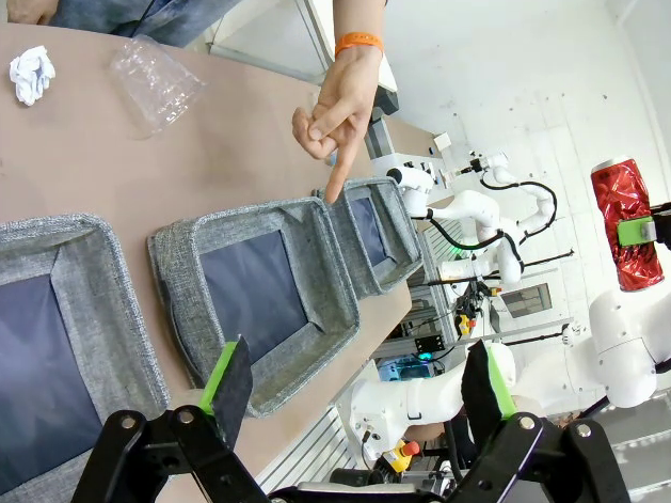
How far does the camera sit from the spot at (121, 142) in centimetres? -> About 39 centimeters.
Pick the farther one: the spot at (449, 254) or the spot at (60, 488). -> the spot at (449, 254)
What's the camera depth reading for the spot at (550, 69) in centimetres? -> Looks like 282 centimeters.
